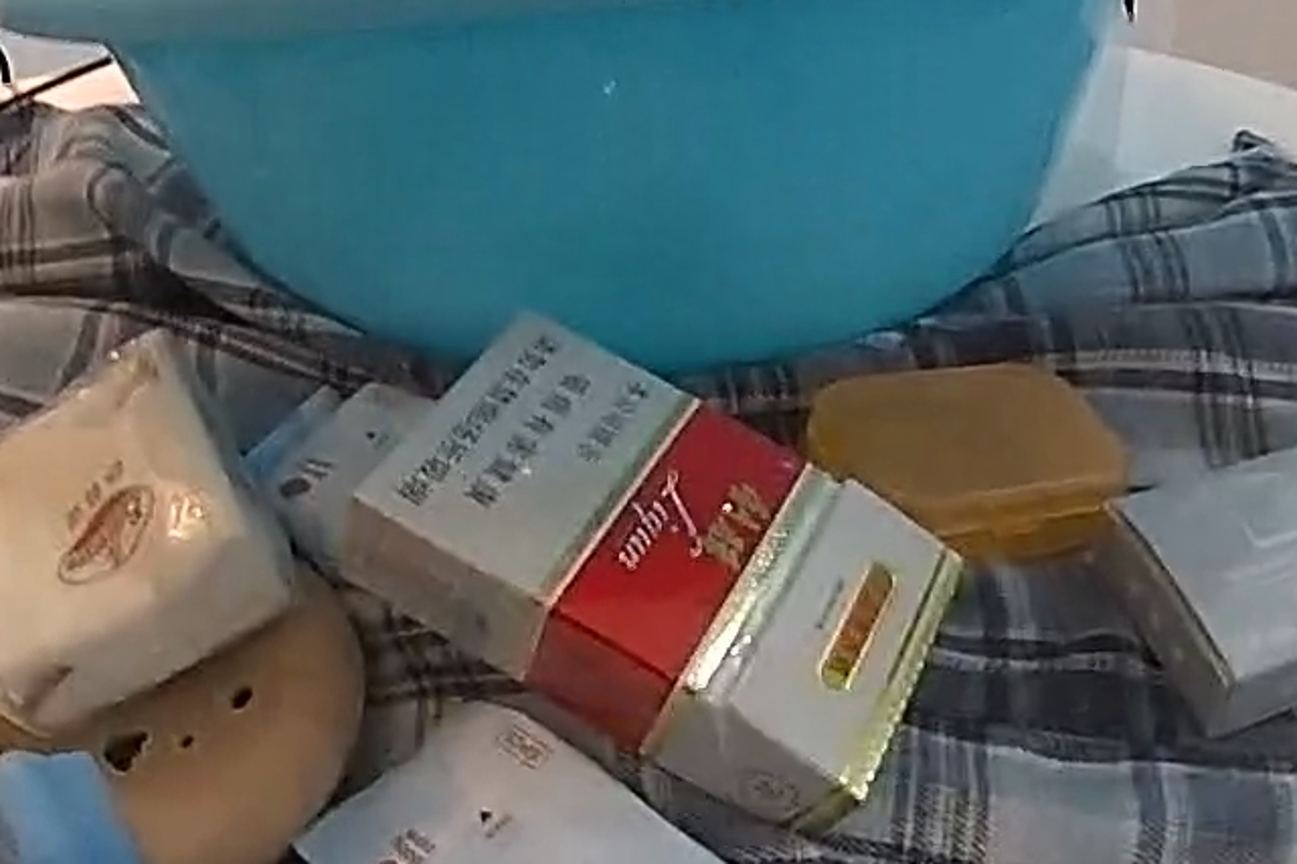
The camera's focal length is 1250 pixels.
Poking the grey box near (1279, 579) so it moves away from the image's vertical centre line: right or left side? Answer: left
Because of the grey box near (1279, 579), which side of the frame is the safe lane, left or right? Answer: left
